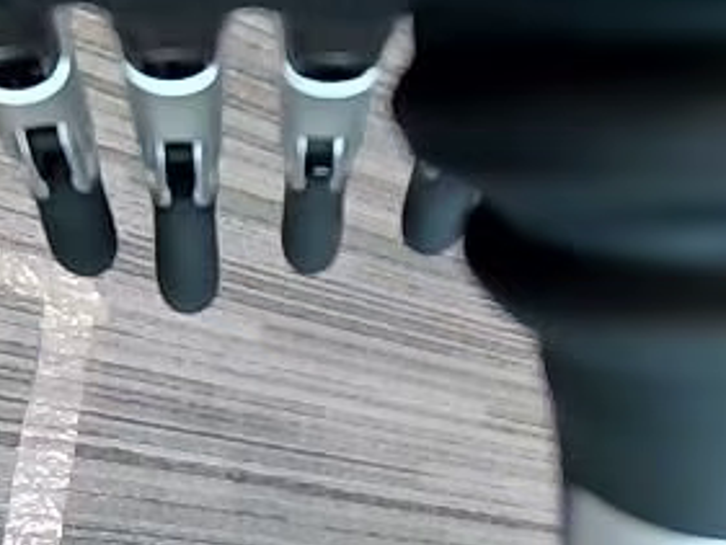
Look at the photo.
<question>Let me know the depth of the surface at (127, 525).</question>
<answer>Around 554 millimetres.</answer>
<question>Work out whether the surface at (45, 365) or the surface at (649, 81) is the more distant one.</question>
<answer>The surface at (45, 365) lies farther out.</answer>
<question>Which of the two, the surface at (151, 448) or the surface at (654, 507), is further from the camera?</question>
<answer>Looks like the surface at (151, 448).</answer>
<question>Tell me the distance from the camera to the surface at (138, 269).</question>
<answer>It's roughly 616 millimetres from the lens.</answer>
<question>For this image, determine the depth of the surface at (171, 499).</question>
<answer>I'd estimate 576 millimetres.</answer>
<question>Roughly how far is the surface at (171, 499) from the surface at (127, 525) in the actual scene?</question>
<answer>Best guess: 40 millimetres.</answer>
